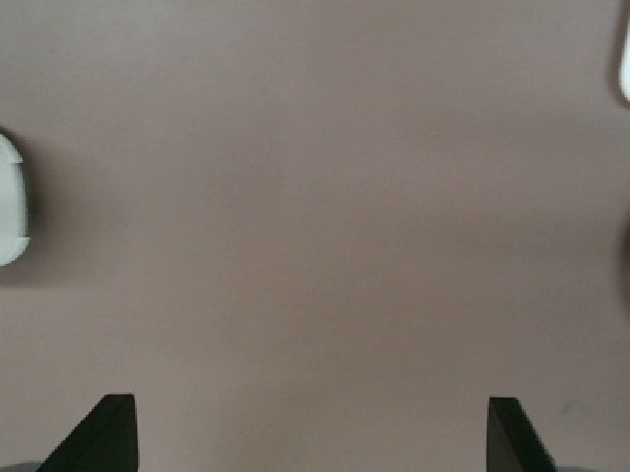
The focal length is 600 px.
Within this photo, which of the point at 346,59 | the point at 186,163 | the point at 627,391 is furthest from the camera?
the point at 627,391

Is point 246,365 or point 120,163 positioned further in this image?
point 246,365

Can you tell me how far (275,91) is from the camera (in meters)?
0.525

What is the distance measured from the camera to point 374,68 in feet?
1.688

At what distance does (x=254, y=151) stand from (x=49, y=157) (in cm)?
18.8

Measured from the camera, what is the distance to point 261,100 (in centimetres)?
52.8

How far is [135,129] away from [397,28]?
9.84 inches

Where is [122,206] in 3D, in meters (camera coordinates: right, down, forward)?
(-0.179, -0.028, 0.565)

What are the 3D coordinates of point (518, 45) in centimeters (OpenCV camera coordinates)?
(17.8, -16.6, 50.2)

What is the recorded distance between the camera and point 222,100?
530mm

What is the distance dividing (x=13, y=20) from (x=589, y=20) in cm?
50.0

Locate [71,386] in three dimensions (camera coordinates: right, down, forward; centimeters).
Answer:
(-24.6, 15.2, 62.5)

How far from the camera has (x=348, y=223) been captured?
558mm

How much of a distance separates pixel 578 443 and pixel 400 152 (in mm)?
362

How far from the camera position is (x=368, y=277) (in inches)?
22.55

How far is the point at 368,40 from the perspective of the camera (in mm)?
508

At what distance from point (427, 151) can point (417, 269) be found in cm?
11.4

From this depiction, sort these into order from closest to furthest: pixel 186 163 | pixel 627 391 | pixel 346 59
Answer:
pixel 346 59, pixel 186 163, pixel 627 391

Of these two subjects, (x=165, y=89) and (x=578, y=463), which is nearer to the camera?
(x=165, y=89)

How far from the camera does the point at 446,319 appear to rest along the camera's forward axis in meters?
0.581

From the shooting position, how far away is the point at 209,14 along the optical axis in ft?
1.670

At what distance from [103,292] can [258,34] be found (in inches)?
11.36

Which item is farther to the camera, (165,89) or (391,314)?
(391,314)
